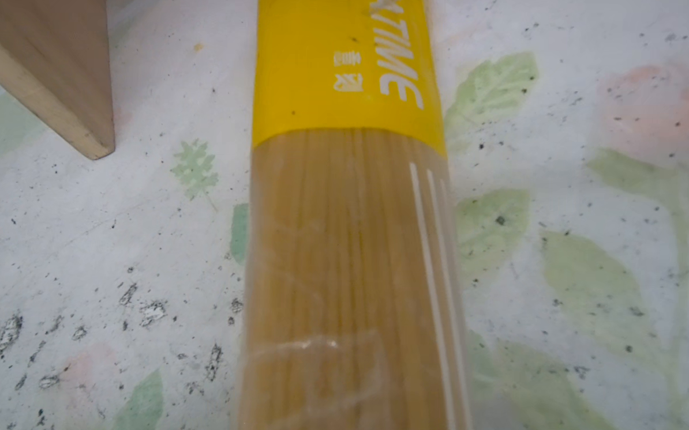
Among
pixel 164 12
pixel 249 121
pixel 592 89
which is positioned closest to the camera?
pixel 592 89

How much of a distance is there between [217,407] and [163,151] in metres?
0.125

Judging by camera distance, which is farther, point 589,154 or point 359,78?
point 589,154

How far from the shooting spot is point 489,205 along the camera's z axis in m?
0.152

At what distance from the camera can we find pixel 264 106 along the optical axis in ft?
0.425

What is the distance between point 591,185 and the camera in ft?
0.482

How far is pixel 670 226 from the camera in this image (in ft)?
0.439

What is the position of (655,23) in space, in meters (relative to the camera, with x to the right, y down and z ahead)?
(0.138, -0.078, 0.178)

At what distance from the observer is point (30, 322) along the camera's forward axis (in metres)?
0.170

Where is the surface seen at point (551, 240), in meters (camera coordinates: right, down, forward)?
(0.076, 0.009, 0.140)

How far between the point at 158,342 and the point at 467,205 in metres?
0.132

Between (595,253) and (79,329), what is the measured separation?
0.672ft

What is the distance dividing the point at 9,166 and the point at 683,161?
322mm

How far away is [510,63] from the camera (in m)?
0.184

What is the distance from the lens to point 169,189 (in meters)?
0.190

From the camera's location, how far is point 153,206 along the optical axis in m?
0.186

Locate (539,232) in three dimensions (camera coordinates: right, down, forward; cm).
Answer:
(7.2, 0.6, 14.2)

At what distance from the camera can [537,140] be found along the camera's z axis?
0.161 meters

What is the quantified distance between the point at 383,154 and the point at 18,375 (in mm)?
173

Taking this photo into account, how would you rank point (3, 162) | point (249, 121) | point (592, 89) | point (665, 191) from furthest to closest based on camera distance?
1. point (3, 162)
2. point (249, 121)
3. point (592, 89)
4. point (665, 191)

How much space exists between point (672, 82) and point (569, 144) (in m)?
0.050

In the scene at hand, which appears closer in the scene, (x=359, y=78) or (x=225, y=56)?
(x=359, y=78)

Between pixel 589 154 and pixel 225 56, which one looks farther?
pixel 225 56
